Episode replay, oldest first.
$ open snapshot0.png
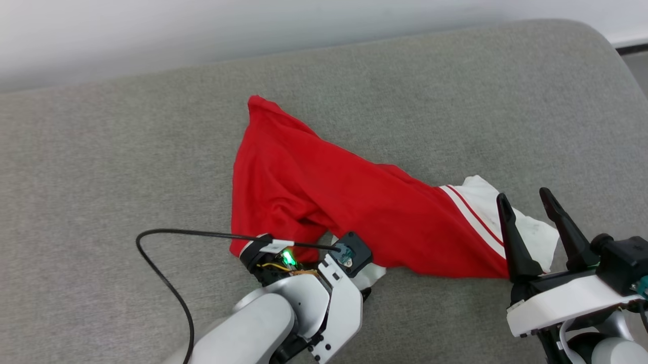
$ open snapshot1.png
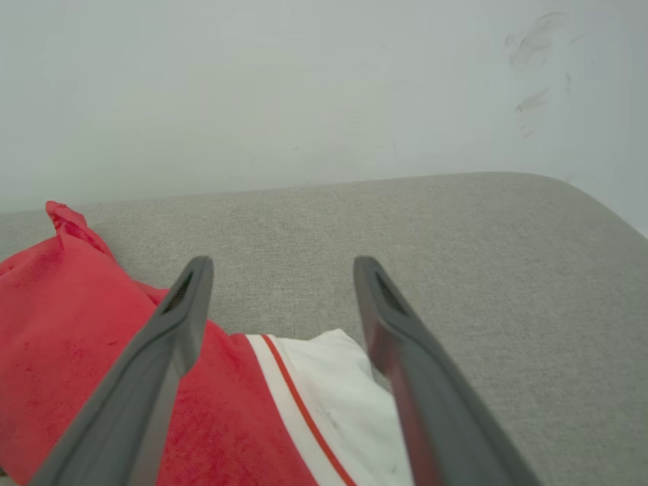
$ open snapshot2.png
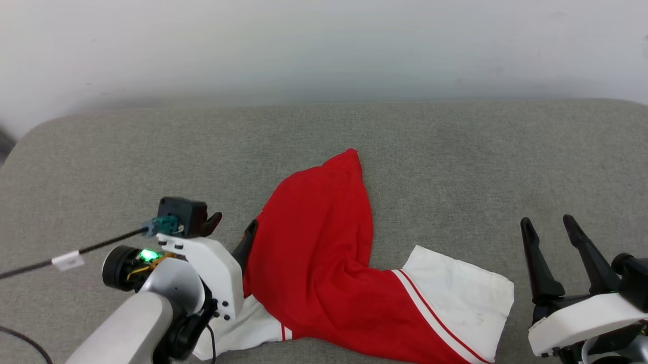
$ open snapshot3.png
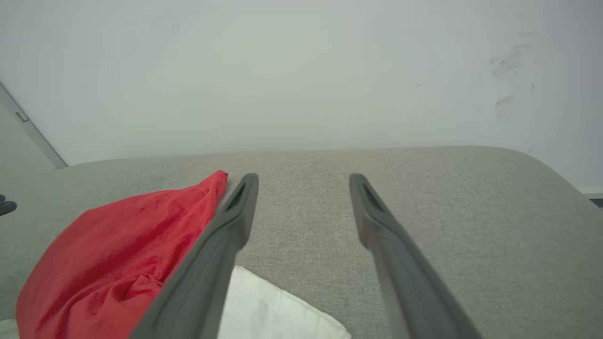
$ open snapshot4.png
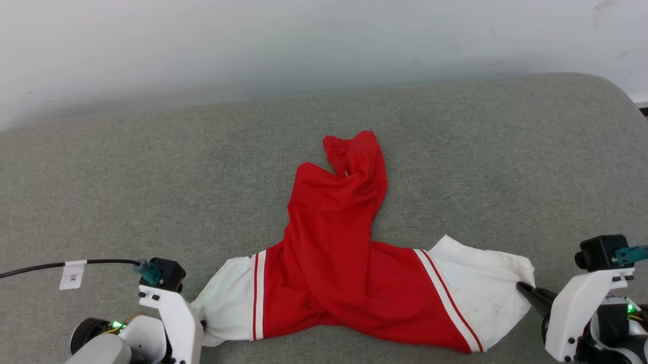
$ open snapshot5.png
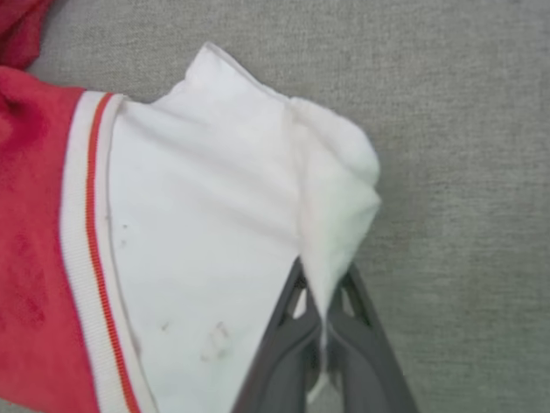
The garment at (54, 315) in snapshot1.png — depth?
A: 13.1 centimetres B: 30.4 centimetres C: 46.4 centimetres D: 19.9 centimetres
D
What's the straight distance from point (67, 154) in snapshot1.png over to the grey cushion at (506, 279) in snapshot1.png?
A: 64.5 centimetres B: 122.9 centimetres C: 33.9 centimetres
A
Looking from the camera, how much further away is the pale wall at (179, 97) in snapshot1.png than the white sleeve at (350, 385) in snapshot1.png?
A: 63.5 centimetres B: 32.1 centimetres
B
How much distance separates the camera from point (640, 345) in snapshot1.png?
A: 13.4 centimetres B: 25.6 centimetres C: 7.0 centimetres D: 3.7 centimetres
B
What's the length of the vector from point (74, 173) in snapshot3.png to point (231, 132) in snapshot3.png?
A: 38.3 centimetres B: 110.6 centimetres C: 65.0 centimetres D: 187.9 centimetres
A
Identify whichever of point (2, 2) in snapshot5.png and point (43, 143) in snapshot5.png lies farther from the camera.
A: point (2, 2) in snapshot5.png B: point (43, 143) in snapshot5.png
A
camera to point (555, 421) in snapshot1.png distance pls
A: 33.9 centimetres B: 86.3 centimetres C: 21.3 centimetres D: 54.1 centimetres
C
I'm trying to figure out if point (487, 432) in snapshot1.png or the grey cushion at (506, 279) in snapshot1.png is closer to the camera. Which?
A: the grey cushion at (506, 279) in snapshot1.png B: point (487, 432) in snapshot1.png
B
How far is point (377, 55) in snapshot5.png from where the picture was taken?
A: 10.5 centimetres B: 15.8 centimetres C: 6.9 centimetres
B
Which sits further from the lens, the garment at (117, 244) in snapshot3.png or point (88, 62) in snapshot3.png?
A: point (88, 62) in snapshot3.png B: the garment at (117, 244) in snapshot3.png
A
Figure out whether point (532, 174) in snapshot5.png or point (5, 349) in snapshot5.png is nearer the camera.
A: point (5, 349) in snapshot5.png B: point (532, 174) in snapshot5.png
B
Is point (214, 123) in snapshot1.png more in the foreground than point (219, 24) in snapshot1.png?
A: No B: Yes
A
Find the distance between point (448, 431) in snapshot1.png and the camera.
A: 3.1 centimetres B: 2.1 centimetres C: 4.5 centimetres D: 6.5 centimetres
D
